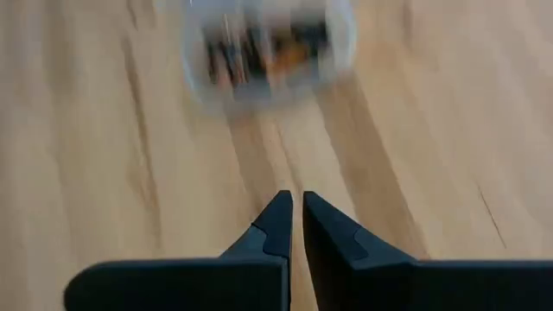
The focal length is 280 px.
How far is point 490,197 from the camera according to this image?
232 millimetres

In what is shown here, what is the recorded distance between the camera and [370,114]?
251mm

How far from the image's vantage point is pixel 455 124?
9.60 inches

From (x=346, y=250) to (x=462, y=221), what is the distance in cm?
22.1

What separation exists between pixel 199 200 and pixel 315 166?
10.9 cm

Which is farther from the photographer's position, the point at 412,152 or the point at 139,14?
the point at 139,14

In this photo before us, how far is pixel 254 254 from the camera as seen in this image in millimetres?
62

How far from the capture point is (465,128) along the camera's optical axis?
9.55 inches

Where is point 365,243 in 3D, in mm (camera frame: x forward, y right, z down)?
(67, 21, 21)

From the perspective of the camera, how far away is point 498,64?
0.815 ft

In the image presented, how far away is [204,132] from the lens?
26.3 centimetres

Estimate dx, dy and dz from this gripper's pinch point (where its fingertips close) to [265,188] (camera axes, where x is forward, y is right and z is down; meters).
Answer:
(0.140, -0.019, 0.010)

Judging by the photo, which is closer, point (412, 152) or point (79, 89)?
point (412, 152)

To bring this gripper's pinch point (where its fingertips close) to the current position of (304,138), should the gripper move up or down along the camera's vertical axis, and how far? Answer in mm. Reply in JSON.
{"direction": "up", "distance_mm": 34}

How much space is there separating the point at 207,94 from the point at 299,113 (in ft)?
0.29

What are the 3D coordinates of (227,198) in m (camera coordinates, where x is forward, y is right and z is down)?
(0.252, -0.043, 0.037)

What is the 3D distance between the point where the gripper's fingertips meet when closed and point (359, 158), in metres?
0.15

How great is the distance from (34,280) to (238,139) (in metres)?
0.23

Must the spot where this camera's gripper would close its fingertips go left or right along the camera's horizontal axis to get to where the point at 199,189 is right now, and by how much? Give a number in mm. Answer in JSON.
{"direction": "left", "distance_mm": 80}

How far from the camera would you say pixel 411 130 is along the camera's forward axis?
24.7 cm

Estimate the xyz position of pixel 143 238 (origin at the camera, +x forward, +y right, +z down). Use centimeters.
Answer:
(25.4, -12.0, 7.5)

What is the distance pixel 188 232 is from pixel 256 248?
0.21m

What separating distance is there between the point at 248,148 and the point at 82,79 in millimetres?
188

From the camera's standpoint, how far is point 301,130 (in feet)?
0.83

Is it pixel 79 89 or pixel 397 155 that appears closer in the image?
pixel 397 155
